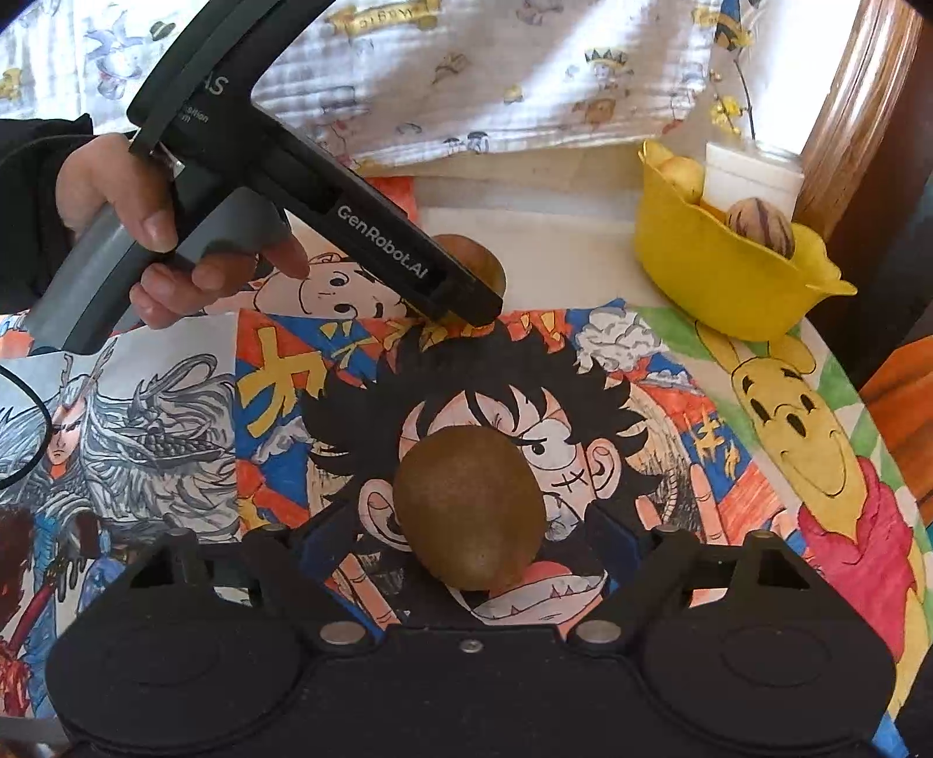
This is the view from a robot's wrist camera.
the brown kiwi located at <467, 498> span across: 0.052 m
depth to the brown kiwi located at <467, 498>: 0.145 m
